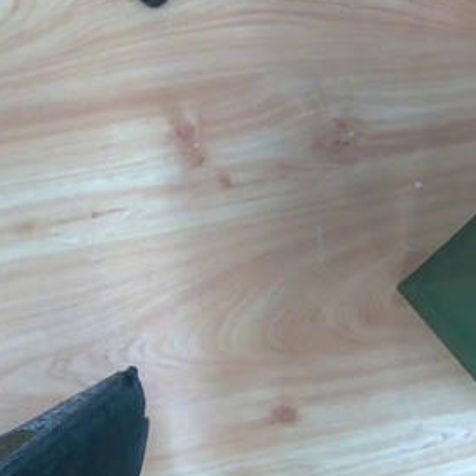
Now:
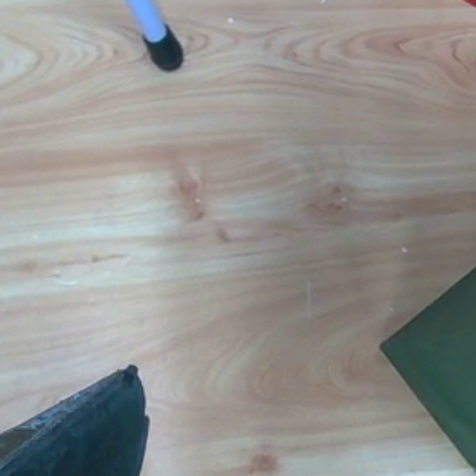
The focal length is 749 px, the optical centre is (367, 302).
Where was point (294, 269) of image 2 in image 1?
[302, 212]
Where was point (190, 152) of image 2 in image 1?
[185, 94]
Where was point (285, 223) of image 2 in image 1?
[290, 163]
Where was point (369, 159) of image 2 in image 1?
[376, 89]
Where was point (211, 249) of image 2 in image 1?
[214, 196]
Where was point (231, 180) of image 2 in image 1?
[231, 121]
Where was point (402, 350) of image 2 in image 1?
[421, 293]
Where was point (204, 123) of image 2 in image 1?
[197, 61]
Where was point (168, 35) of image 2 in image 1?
out of view
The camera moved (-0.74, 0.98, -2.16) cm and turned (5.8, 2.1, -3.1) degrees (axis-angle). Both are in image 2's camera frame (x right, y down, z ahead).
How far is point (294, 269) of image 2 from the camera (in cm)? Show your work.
In image 1: (302, 212)
Lens distortion: small
Corrected for the turn = (302, 212) rotated by (-5.8, -2.1, 3.1) degrees = (278, 284)
Parallax in x = 278 − 294 = -16 px
Pixels from centre = 278 − 367 = -89 px
Depth = (focal length × move right − pixels from centre × move ahead) / parallax = (749 × (-0.74) − (-89) × (-2.16)) / (-16) = (-554.26 − 192.24) / (-16) = -746.5 / (-16) = 46.7 cm
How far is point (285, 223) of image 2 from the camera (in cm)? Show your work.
In image 1: (290, 163)
Lens distortion: small
Corrected for the turn = (290, 163) rotated by (-5.8, -2.1, 3.1) degrees = (269, 235)
Parallax in x = 269 − 285 = -16 px
Pixels from centre = 269 − 367 = -98 px
Depth = (focal length × move right − pixels from centre × move ahead) / parallax = (749 × (-0.74) − (-98) × (-2.16)) / (-16) = (-554.26 − 211.68) / (-16) = -765.94 / (-16) = 47.9 cm
